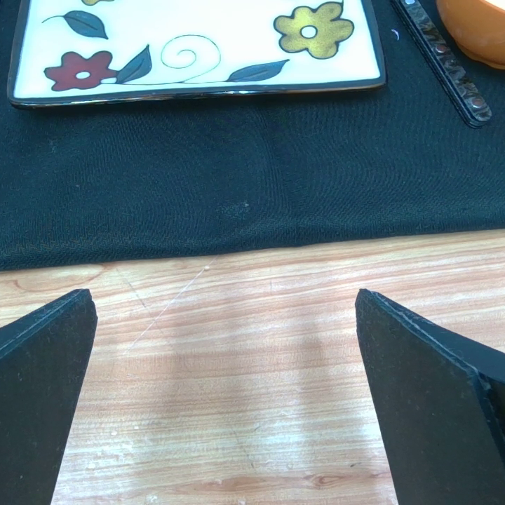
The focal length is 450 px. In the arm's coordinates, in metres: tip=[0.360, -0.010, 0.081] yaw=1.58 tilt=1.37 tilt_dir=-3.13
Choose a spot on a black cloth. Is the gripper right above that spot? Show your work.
Black cloth: at (177, 177)
Spot straight below the gripper: (227, 357)
Error right in the image: about -0.025 m
Error up in the image: about 0.089 m
Image right, in the arm's axes = (cos(yaw), sin(yaw)) = (cos(1.58), sin(1.58)) = (-0.009, 1.000)
Image up, in the arm's axes = (-sin(yaw), cos(yaw)) = (-1.000, -0.009)
Move = error right * image right + error up * image up = -0.025 * (-0.009, 1.000) + 0.089 * (-1.000, -0.009) = (-0.089, -0.026) m
Goal = tip + move = (0.360, -0.010) + (-0.089, -0.026) = (0.271, -0.036) m
Length of the move = sqrt((-0.089)^2 + (-0.026)^2) = 0.093 m
Lined up (within 0.02 m)? 0.093 >= 0.02, so no
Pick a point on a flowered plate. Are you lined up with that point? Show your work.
Flowered plate: at (102, 50)
Spot straight below the gripper: (227, 357)
Error right in the image: about -0.075 m
Error up in the image: about 0.181 m
Image right, in the arm's axes = (cos(yaw), sin(yaw)) = (cos(1.58), sin(1.58)) = (-0.009, 1.000)
Image up, in the arm's axes = (-sin(yaw), cos(yaw)) = (-1.000, -0.009)
Move = error right * image right + error up * image up = -0.075 * (-0.009, 1.000) + 0.181 * (-1.000, -0.009) = (-0.180, -0.077) m
Goal = tip + move = (0.360, -0.010) + (-0.180, -0.077) = (0.180, -0.087) m
Length of the move = sqrt((-0.180)^2 + (-0.077)^2) = 0.196 m
Lined up (within 0.02 m)? 0.196 >= 0.02, so no
